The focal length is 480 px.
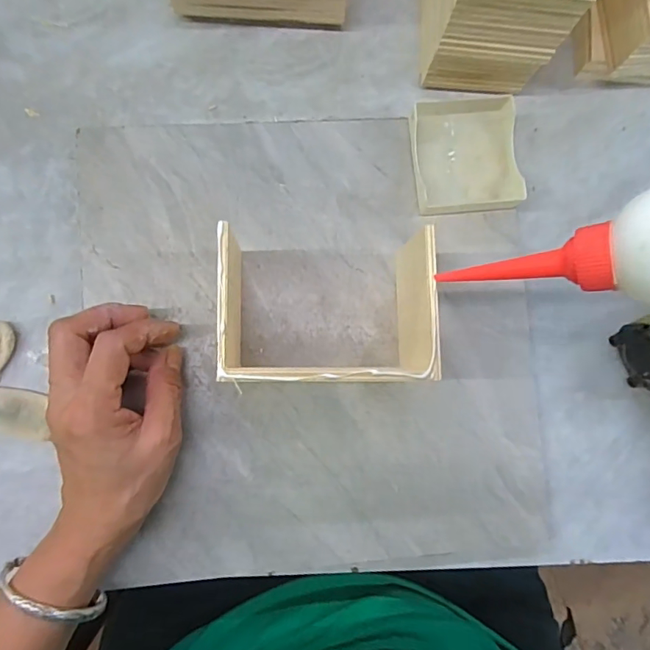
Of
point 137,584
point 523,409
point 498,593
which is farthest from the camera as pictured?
point 498,593

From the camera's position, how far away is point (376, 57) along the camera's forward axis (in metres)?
0.350

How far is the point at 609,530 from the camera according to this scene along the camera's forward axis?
1.104ft

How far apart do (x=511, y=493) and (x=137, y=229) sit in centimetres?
30.8

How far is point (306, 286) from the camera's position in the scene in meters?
0.327

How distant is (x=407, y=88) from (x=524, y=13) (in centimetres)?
9.3

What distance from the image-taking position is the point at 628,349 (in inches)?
12.94

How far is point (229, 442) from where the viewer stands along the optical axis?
12.34 inches

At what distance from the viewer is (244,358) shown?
0.320 metres

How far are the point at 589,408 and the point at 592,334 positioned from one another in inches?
2.09

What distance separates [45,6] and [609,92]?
1.370ft

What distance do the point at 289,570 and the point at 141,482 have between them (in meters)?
0.121

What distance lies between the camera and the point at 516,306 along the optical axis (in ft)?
1.098

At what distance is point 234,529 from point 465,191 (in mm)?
279

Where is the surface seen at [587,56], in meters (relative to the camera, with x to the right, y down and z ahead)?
(0.191, -0.196, 0.348)

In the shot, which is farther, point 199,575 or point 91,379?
point 199,575

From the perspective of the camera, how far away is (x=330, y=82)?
1.132 feet

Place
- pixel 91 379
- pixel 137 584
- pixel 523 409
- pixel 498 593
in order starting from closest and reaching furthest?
pixel 91 379
pixel 137 584
pixel 523 409
pixel 498 593

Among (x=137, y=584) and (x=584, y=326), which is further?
(x=584, y=326)

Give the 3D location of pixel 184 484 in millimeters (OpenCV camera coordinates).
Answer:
(-91, 103, 310)

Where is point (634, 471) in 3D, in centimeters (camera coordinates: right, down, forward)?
(22.2, 10.5, 34.2)

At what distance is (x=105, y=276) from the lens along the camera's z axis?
1.035ft
